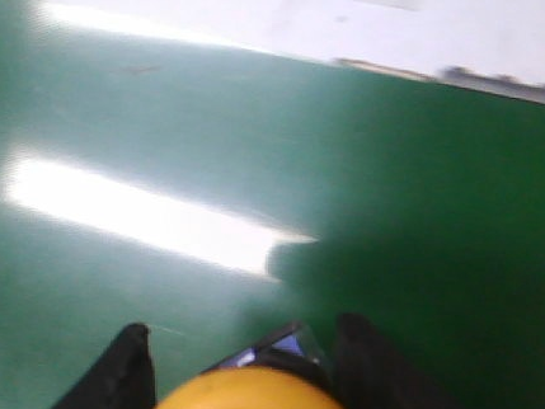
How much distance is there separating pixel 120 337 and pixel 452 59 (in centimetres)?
20.9

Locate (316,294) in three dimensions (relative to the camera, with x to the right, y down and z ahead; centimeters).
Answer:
(1.4, 2.8, 19.6)

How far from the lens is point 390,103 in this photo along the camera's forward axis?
0.651 ft

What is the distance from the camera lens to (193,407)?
3.53 inches

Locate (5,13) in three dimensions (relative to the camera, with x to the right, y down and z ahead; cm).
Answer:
(-9.2, -6.6, 21.2)

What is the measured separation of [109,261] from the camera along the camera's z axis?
0.203 m

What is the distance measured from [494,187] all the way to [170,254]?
102mm

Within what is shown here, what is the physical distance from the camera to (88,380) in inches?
3.60

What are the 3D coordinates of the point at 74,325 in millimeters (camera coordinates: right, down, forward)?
(-65, 40, 202)

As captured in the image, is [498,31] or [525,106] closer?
[525,106]

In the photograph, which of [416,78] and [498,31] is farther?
[498,31]

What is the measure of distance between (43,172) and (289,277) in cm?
8.9

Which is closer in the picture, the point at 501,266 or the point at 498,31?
the point at 501,266

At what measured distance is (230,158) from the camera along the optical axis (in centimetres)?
20.2

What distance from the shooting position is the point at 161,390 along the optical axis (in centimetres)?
19.8

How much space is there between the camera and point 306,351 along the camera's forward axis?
0.153 metres

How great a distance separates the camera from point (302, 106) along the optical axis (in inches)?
7.91

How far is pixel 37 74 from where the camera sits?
0.210 meters

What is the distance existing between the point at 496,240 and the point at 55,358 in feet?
0.470

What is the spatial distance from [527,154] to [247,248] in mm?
90
